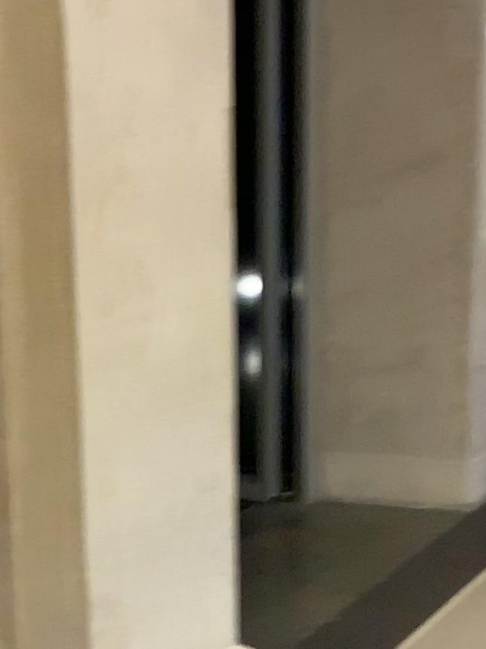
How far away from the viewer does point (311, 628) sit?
11.5 ft

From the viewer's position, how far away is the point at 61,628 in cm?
233

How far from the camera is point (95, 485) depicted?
2.32 m

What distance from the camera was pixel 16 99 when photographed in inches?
85.7

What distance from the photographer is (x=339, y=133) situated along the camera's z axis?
444 cm

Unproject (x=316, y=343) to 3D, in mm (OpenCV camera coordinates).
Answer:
(281, 74, 4597)

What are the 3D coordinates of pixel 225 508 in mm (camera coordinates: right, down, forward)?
(-38, 424, 2783)

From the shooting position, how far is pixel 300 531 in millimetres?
4365

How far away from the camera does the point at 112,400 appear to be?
7.79 ft

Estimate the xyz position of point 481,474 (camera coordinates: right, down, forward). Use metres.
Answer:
(0.93, 0.58, 4.67)

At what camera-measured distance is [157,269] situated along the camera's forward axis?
97.1 inches

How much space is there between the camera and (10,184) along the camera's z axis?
221 cm
